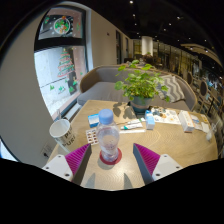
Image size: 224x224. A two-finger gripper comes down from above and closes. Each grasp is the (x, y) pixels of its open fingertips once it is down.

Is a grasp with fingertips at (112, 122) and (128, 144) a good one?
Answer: No

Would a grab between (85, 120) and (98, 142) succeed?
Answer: No

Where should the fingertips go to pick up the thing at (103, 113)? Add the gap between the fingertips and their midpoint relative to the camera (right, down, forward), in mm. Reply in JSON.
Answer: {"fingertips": [[94, 126], [119, 124]], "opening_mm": 57, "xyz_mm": [-13, 33, 196]}

